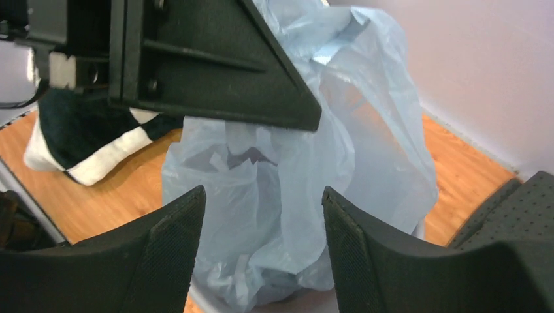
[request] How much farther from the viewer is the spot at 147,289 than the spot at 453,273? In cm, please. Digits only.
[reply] 4
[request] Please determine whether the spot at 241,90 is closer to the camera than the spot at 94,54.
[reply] no
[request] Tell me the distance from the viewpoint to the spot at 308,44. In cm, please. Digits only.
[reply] 13
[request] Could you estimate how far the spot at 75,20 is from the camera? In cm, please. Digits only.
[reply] 9
